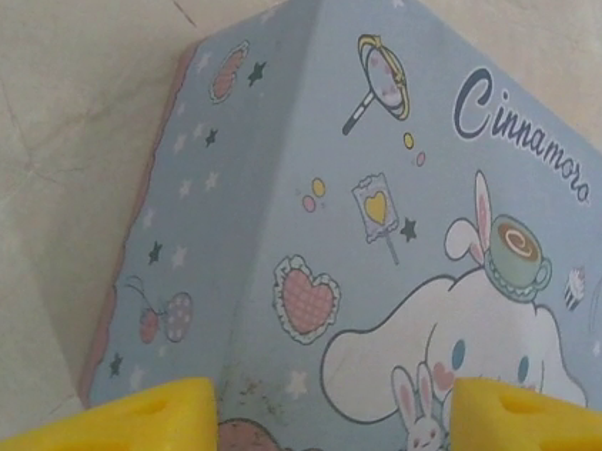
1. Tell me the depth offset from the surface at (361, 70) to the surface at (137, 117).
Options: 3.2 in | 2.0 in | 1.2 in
2.0 in
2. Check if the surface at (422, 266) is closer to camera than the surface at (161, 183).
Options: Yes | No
Yes
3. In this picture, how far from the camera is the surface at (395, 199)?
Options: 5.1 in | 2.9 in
5.1 in
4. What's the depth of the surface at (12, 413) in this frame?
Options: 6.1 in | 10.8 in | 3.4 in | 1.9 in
6.1 in
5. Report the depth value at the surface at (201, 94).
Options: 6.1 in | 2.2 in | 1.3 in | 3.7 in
6.1 in
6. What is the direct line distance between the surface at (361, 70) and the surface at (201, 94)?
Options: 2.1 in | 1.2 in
2.1 in
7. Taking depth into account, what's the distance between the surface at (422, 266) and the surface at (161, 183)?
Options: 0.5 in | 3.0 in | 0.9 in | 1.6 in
3.0 in
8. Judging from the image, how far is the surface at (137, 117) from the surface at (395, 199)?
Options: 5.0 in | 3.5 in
3.5 in
